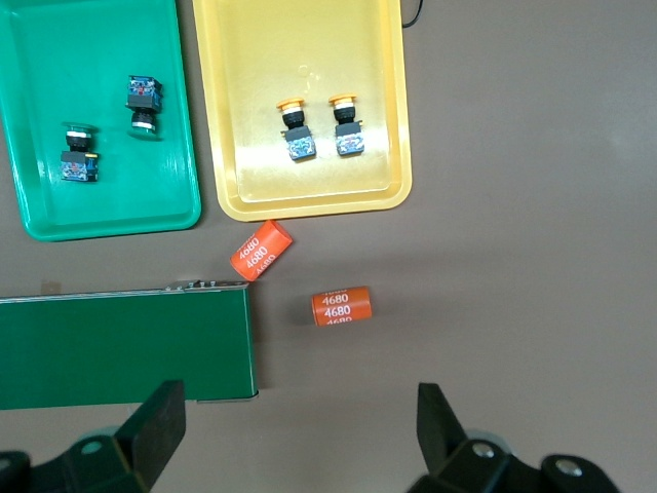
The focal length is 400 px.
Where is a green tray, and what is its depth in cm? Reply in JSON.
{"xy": [103, 215], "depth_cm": 57.0}
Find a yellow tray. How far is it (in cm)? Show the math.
Location: (308, 199)
Endpoints: (207, 112), (405, 98)
Apparent size = sqrt((405 - 207)**2 + (112 - 98)**2) = 198 px
Physical size ~ 26.5 cm
Distance = focal length * physical size / apparent size = 400 * 26.5 / 198 = 53.5 cm
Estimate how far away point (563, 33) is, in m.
0.532
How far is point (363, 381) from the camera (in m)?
0.599
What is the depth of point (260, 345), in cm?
59.3
